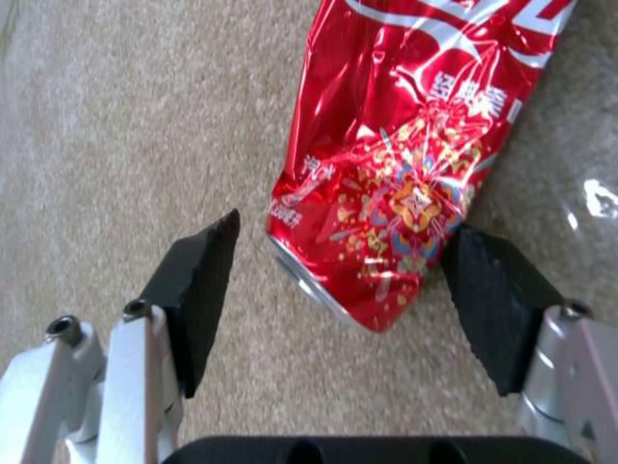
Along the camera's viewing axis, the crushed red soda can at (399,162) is 0.107 m out.
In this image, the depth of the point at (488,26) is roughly 0.101 m.
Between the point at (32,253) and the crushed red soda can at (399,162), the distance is 0.465 m.
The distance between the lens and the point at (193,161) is 0.217 m.
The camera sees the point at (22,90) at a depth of 0.417 m.
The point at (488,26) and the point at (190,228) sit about 0.187 m from each other.
